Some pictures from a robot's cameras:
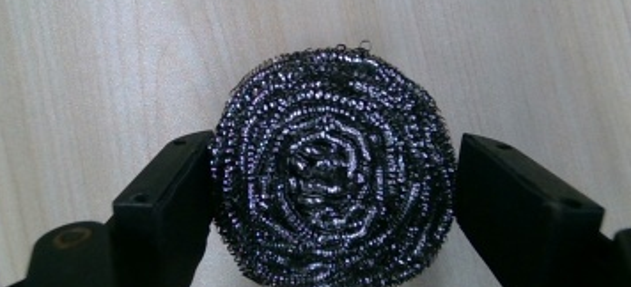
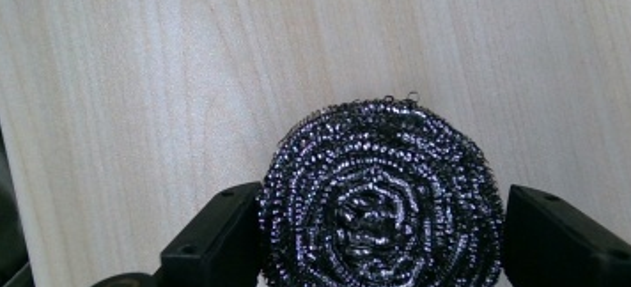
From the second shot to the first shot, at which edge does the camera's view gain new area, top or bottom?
Bottom
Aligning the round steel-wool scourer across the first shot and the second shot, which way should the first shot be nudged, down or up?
Down
